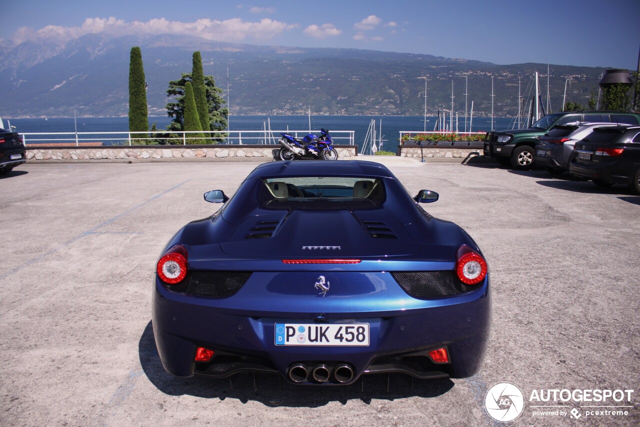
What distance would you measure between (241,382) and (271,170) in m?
1.64

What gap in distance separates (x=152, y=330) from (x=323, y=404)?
5.67 ft

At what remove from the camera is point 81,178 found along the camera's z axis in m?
14.7

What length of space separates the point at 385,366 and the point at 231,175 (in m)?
12.8

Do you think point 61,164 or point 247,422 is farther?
point 61,164

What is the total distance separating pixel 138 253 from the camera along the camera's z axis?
6.37m

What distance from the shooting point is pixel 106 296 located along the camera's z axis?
187 inches

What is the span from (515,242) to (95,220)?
664 centimetres

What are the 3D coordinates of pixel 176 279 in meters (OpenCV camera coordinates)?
(-0.77, 0.35, 2.70)

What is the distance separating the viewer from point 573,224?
320 inches

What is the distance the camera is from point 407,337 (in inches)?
98.3

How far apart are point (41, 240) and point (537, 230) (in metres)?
7.24

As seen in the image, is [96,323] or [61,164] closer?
[96,323]

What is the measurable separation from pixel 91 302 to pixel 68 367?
4.39ft

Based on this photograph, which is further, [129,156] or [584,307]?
[129,156]

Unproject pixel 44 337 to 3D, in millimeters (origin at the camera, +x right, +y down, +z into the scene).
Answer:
(-2078, 935, 3797)

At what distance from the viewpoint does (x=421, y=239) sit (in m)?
2.89

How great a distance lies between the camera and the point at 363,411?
9.20ft

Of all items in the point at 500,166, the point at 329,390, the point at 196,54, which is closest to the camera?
the point at 329,390

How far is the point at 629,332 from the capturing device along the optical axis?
3.89m

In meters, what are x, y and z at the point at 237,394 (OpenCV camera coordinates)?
(-0.49, 1.07, 2.99)

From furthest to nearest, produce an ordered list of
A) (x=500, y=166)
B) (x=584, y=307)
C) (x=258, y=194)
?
1. (x=500, y=166)
2. (x=584, y=307)
3. (x=258, y=194)

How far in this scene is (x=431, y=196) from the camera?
4.48 m
